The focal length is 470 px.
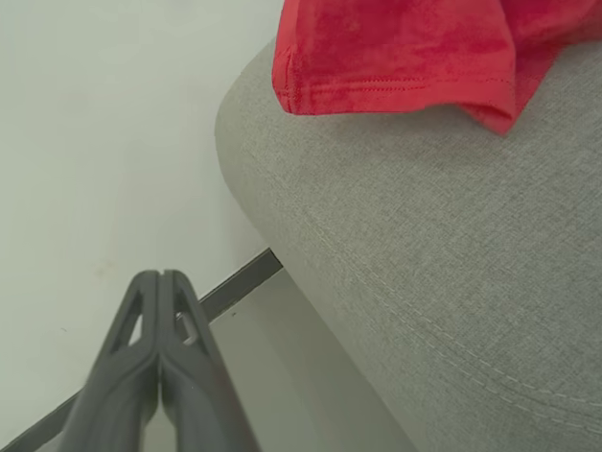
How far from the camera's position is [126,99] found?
0.58 metres

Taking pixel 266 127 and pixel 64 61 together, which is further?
pixel 64 61

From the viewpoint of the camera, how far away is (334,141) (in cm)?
33.5

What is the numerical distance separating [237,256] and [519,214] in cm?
57.3

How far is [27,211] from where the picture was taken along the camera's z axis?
1.928 feet

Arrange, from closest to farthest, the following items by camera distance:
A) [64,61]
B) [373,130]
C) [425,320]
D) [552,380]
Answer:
[552,380]
[425,320]
[373,130]
[64,61]

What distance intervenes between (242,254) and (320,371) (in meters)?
0.23

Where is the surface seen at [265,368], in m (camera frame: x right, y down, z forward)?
(-0.052, 0.210, 0.694)

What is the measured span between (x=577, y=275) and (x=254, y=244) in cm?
58.6

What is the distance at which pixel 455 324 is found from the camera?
0.22 m

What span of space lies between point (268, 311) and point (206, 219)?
183 millimetres

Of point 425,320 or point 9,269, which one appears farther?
point 9,269

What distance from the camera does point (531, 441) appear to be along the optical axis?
0.626 ft

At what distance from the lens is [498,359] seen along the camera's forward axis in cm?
20.5

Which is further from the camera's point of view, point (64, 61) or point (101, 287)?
point (101, 287)

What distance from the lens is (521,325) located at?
20.4 centimetres

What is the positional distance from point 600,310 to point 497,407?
50mm

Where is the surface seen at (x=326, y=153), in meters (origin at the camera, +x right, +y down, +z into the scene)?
(0.015, -0.048, 0.336)

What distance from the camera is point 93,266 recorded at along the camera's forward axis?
66.8 centimetres

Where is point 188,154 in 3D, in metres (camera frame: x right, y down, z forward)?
(-0.154, -0.101, 0.645)

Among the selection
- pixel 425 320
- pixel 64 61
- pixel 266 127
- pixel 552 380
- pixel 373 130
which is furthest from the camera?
pixel 64 61

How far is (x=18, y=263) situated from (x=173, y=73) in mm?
350

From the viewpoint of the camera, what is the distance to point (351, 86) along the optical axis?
27.4cm
